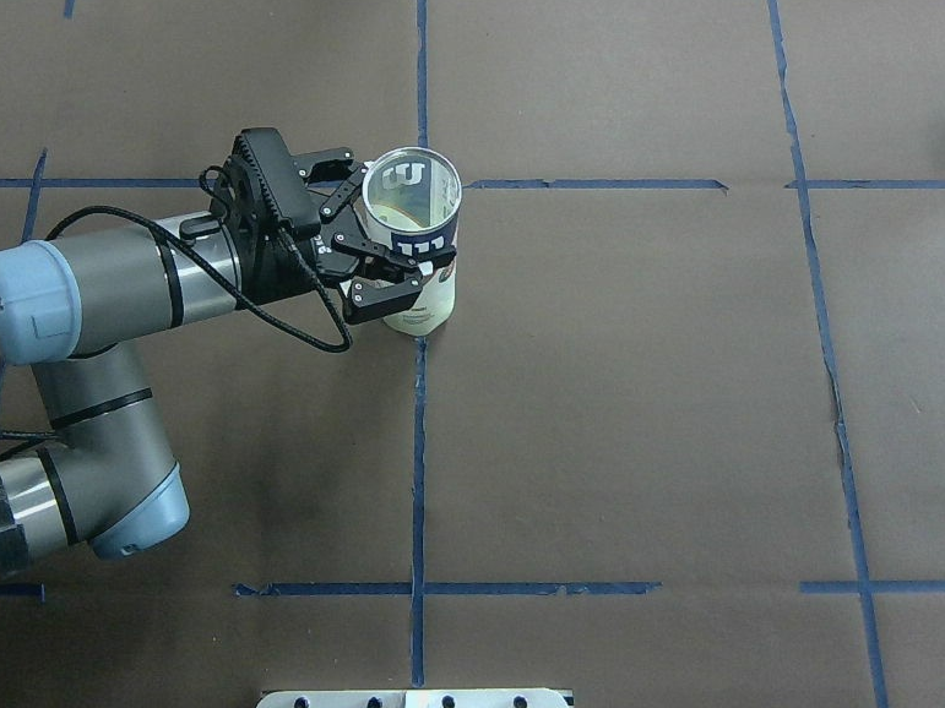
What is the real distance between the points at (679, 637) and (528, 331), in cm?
30.4
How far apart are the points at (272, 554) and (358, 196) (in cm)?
33.5
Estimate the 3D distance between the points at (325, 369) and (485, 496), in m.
0.194
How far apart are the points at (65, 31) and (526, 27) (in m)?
0.519
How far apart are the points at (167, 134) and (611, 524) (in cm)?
60.4
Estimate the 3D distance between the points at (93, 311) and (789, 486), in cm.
61.9
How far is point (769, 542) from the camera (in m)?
0.771
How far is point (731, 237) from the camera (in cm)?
88.5
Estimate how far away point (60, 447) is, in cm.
62.1
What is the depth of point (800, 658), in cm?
73.7
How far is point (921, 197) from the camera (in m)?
0.896
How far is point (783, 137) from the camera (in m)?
0.924
